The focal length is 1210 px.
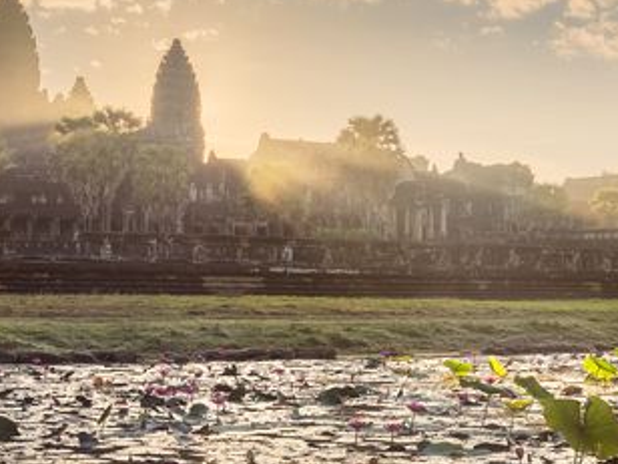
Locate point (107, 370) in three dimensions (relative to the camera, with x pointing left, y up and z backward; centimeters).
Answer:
(269, -185, -1593)

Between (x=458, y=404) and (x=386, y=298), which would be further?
(x=386, y=298)

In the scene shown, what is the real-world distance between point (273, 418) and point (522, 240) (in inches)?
2764

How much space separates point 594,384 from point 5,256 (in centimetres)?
3154

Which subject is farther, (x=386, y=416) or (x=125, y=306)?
(x=125, y=306)

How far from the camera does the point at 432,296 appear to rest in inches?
1444

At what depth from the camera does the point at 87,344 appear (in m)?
19.0

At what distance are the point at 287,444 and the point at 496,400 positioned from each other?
451 centimetres

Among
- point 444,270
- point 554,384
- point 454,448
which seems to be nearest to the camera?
point 454,448

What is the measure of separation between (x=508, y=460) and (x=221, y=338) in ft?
38.8

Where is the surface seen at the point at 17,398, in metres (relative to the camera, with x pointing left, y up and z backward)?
(3.00, -1.71, -12.15)

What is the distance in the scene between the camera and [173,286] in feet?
113

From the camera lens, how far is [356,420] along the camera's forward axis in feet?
31.9

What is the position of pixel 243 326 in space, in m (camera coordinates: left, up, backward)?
(1.18, -1.71, -21.81)

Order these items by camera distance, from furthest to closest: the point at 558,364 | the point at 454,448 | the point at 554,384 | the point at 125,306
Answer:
the point at 125,306 → the point at 558,364 → the point at 554,384 → the point at 454,448

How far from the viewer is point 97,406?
11.6m

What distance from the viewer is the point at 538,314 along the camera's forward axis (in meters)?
28.5

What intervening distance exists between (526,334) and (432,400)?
11.9m

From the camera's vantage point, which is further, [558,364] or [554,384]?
[558,364]

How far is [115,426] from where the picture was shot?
33.3 feet

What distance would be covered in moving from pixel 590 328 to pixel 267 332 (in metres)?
7.87

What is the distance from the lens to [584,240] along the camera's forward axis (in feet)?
262

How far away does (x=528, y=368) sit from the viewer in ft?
59.9
